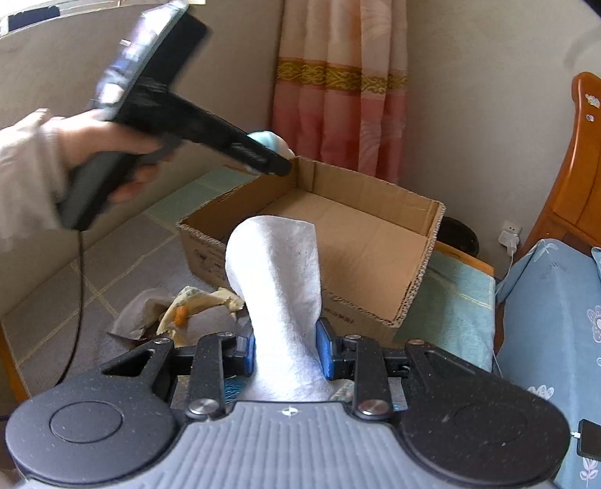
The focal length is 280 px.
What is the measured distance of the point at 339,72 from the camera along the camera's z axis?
1.989 ft

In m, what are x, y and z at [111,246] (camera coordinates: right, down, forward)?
(-0.293, 0.000, 0.378)

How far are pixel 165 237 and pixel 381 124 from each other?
64.4cm

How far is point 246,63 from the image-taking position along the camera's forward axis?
0.572 meters

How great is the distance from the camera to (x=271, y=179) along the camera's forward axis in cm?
43.2

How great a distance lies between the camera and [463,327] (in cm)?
30.4

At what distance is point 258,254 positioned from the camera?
5.42 inches

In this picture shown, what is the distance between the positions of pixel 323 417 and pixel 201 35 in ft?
0.759

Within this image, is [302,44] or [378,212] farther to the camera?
[302,44]

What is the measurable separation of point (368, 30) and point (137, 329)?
746 millimetres

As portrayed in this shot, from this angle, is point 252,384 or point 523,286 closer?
point 252,384

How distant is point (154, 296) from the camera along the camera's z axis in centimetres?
27.9

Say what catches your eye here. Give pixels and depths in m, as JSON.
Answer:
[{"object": "white cloth", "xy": [280, 284], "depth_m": 0.129}]

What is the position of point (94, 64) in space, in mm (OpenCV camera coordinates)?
(-293, -267, 272)

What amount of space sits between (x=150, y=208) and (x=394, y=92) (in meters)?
0.687

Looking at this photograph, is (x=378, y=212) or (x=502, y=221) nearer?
(x=378, y=212)

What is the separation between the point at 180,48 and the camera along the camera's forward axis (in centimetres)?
15.3

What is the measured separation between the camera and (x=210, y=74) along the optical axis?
19.53 inches
